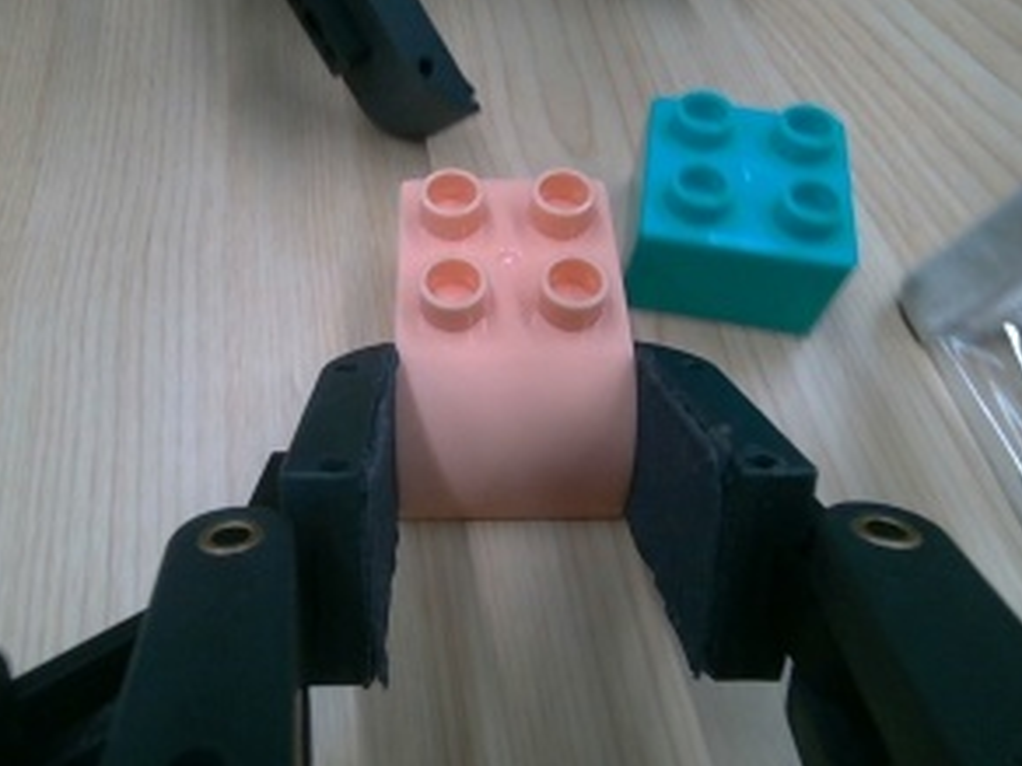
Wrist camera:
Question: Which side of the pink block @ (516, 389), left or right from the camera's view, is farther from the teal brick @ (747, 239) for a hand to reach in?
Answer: left

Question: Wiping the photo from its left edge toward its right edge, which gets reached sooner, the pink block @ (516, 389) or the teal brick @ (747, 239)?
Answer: the pink block

